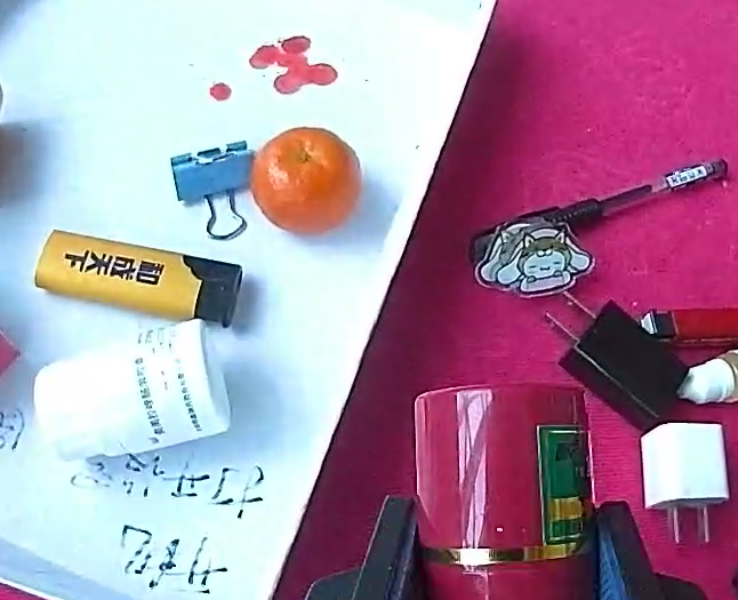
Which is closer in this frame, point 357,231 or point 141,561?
point 141,561

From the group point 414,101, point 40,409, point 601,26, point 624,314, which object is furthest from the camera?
point 601,26

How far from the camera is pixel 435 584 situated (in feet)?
0.330

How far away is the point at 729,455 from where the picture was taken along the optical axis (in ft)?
0.820

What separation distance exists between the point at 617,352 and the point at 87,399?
0.603 feet

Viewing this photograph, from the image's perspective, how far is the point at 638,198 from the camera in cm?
29.5

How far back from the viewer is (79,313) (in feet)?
0.812

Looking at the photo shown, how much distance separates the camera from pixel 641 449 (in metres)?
0.247

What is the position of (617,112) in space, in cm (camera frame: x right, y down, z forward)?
(12.0, -9.5, 32.5)

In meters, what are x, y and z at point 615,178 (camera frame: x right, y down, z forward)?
(0.111, -0.057, 0.305)

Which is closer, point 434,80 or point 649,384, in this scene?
point 649,384

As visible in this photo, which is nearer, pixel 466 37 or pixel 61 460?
pixel 61 460

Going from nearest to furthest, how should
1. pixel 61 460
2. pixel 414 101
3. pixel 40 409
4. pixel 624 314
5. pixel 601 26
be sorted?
1. pixel 40 409
2. pixel 61 460
3. pixel 624 314
4. pixel 414 101
5. pixel 601 26

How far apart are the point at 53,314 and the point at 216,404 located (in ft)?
0.284

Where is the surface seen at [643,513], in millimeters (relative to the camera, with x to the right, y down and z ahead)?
(100, 79, 237)

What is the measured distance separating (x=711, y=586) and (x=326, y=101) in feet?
0.840

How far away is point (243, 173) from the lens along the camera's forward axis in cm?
27.1

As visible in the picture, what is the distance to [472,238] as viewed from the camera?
28.2cm

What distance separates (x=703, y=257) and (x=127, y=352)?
0.242 m

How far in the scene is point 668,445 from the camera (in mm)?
230

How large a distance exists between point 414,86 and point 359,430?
161 mm

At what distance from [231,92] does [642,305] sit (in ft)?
0.658

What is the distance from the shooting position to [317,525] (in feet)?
0.744
